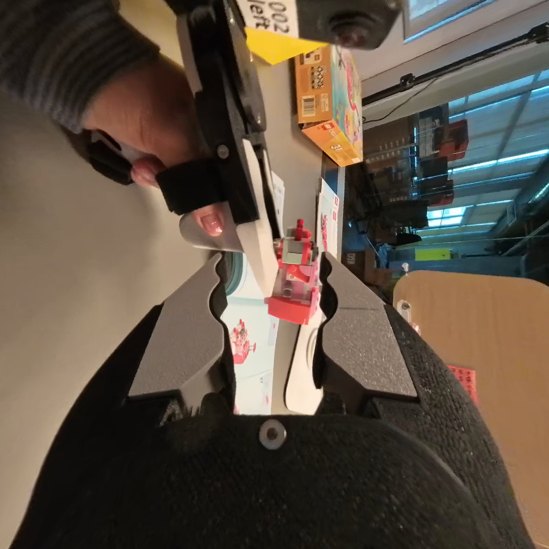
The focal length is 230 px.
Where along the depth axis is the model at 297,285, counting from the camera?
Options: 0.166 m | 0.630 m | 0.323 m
0.166 m
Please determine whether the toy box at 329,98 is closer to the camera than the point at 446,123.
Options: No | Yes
Yes
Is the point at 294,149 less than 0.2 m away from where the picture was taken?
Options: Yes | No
No
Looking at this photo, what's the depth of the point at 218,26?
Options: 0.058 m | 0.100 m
0.100 m
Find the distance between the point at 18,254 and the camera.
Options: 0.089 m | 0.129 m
0.129 m
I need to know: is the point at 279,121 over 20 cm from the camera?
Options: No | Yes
Yes
